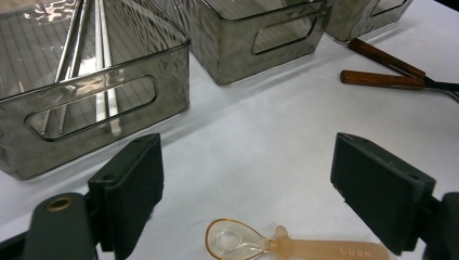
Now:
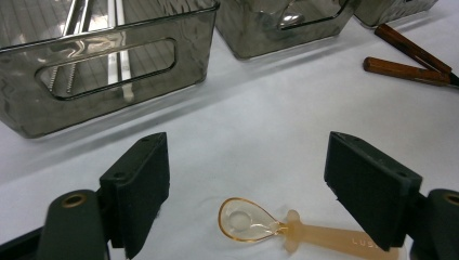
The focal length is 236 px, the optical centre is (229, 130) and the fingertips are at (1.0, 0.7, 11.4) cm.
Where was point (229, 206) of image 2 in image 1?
[216, 227]
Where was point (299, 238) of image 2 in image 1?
[288, 254]
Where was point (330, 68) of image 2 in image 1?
[308, 84]
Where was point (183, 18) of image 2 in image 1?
[157, 57]
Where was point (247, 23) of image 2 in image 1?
[222, 52]
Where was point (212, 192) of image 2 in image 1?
[201, 215]
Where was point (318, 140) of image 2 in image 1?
[302, 154]
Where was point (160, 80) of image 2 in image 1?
[146, 113]
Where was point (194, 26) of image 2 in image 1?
[171, 62]
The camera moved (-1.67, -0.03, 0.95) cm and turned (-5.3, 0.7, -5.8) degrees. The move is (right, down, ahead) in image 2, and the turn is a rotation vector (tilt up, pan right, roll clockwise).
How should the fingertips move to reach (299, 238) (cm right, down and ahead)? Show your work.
In image 1: (288, 254)
Lens distortion: small
Corrected for the turn = (288, 254) rotated by (5.3, -0.7, 5.8) degrees = (271, 232)
Shift in x = 271 - 299 = -28 px
Pixels from centre = 271 - 229 = 42 px
Depth = (focal length * move right - pixels from centre * move ahead) / shift = (236 * (-1.67) - 42 * 0.95) / (-28) = (-394.12 - 39.9) / (-28) = -434.02 / (-28) = 15.5 cm
Right of the camera = (x - centre x) * depth / focal length = (299 - 229) * 15.5 / 236 = 4.6 cm
Down from the camera = (y - centre y) * depth / focal length = (238 - 130) * 15.5 / 236 = 7.1 cm
Offset = (right, down, depth) - fingertips = (4.6, 7.1, 15.5) - (1.0, 0.7, 11.4) = (3.6, 6.4, 4.1) cm
Between the fingers? no
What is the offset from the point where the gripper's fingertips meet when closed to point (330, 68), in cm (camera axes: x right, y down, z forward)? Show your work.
In image 1: (308, 84)
Lens distortion: small, but the shift is too small to rely on once the turn is undone
Depth: about 25.8 cm
Right of the camera: about 11.2 cm
Down from the camera: about -6.8 cm
Offset = (right, down, depth) - fingertips = (11.2, -6.8, 25.8) - (1.0, 0.7, 11.4) = (10.2, -7.5, 14.4) cm
Between the fingers? no
